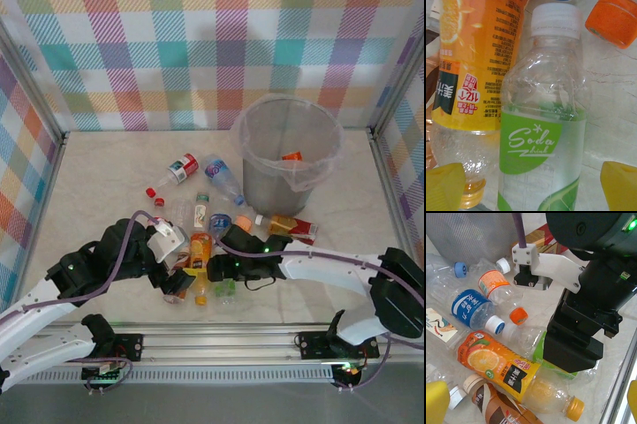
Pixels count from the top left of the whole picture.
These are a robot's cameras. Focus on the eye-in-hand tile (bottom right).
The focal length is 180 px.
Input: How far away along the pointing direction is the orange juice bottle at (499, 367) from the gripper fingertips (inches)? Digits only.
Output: 5.3
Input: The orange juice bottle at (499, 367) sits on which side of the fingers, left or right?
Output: left
